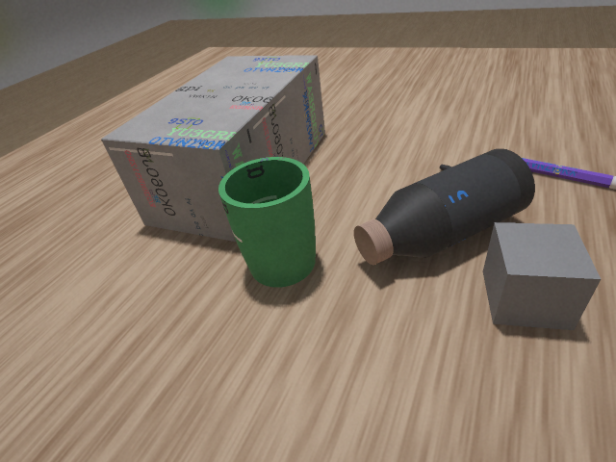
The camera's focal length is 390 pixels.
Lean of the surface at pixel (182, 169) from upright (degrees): 0
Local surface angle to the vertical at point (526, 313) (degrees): 0
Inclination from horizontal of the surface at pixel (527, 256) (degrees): 0
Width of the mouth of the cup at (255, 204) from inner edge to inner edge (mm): 53
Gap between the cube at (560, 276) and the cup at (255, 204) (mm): 119
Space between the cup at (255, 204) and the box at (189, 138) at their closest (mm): 11
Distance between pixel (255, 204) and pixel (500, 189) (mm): 175
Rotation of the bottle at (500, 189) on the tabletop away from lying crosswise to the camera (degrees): 27
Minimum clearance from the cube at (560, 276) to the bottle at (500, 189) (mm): 19
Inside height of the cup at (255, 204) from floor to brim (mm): 71
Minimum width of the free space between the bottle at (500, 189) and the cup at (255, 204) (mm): 28
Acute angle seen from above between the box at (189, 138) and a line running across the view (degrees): 69
